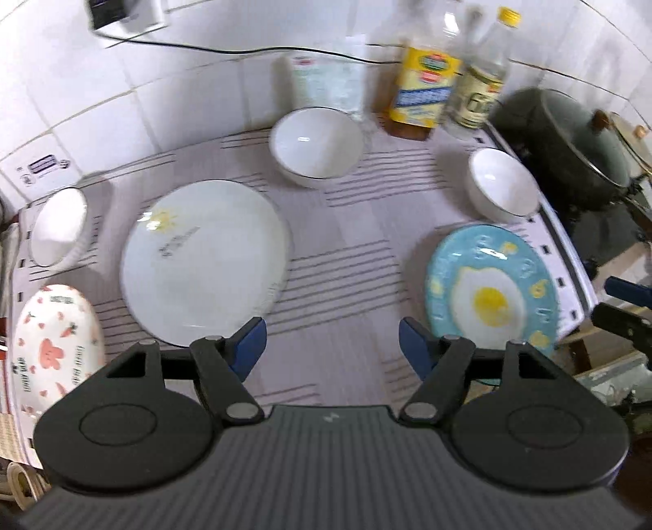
* **the point at [217, 345] camera distance:** 97 mm.
* **the white sun plate depth:** 346 mm.
* **camera-to-blue fried-egg plate distance:** 355 mm.
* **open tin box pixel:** No open tin box in view.
